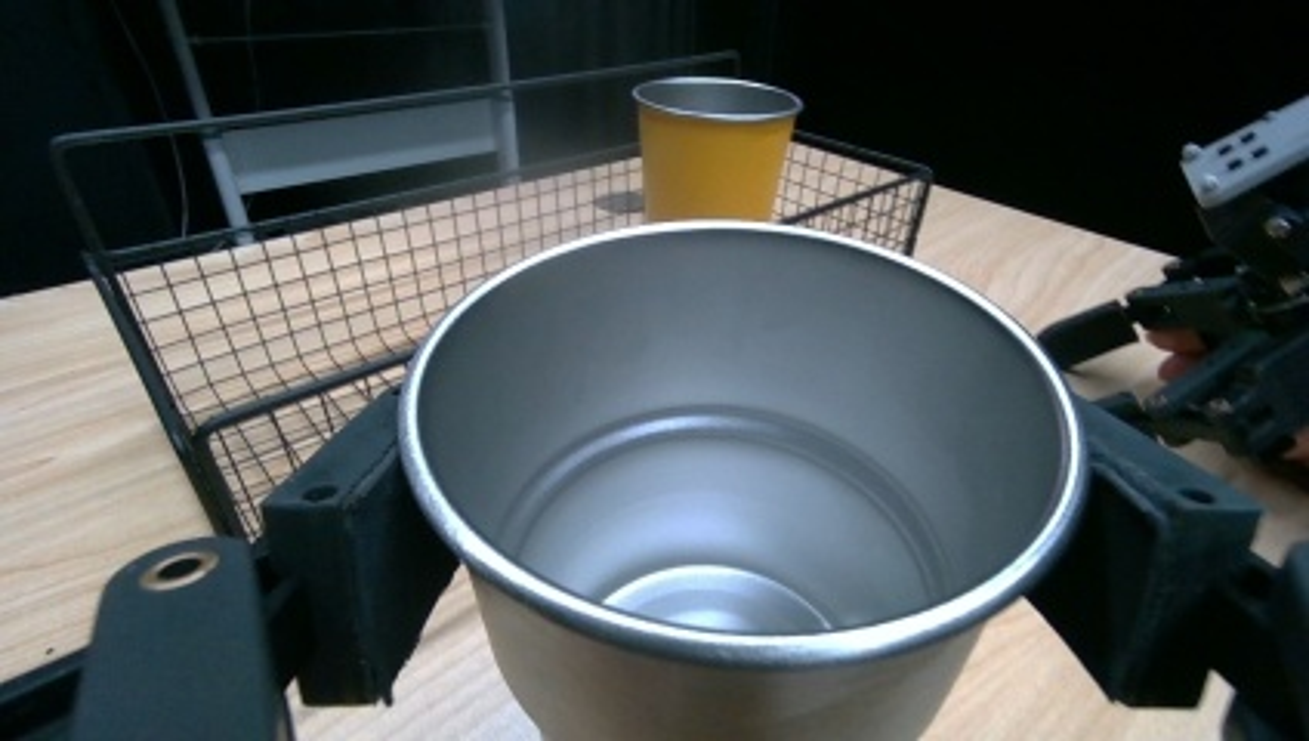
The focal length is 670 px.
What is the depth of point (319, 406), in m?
0.306
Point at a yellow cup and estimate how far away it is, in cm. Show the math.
Position in the image: (714, 121)
Edges: (643, 149), (785, 149)
Apparent size = 785 - 643 = 142 px
Actual size ≈ 7.0 cm
Depth = focal length * actual size / apparent size = 670 * 7.0 / 142 = 33.0 cm
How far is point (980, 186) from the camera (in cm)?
118.7
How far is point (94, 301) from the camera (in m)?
0.378
